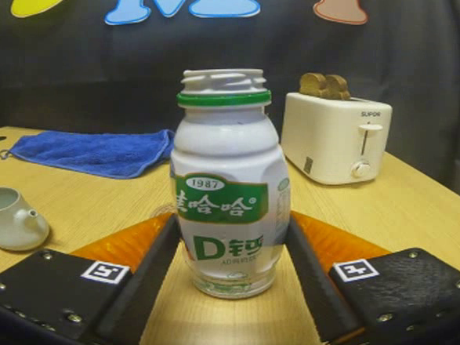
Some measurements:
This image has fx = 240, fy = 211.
Ignoring the half of the frame that the white toaster is in, which half remains to look at, right or left?
Answer:
left
If this shot were displayed mirrored, like a selfie preview, is the white toaster on the left or right of the bottle seen at (x=229, y=163)?
Answer:
left
If the camera moved only as far as the bottle seen at (x=229, y=163) is away, would it still fall short of the white toaster?
Answer:
yes
Suppose the left side of the image were blacked out. Would the part of the towel seen at (x=106, y=155) be hidden?
Answer:
yes
Suppose a cable pulls the white toaster and the bottle seen at (x=229, y=163) toward the lens at the same speed. Does the white toaster arrive first?
Answer:
no
